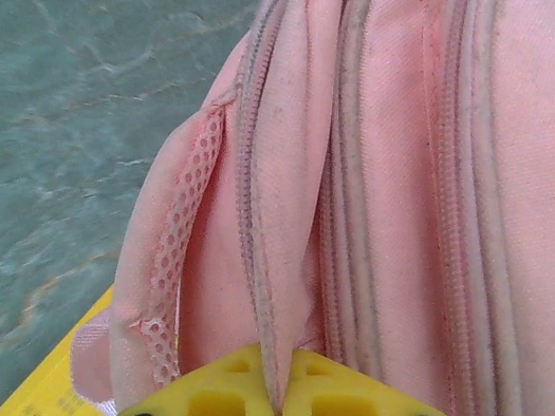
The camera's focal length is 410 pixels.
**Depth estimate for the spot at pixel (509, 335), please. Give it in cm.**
The camera is separated from the spot at pixel (509, 335) by 9.5 cm.

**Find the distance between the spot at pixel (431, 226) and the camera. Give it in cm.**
Looking through the camera, the spot at pixel (431, 226) is about 10.4 cm away.

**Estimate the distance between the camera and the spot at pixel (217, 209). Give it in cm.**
The z-distance from the camera to the spot at pixel (217, 209) is 10.9 cm.

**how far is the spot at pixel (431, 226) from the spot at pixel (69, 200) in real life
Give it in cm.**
As the crow flies, the spot at pixel (69, 200) to the spot at pixel (431, 226) is 20.6 cm.

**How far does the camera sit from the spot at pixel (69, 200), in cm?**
The depth of the spot at pixel (69, 200) is 23.5 cm.

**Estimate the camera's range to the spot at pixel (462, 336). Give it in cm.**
The camera sees the spot at pixel (462, 336) at a depth of 9.8 cm.

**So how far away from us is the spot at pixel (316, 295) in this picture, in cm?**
The picture puts the spot at pixel (316, 295) at a depth of 10.3 cm.

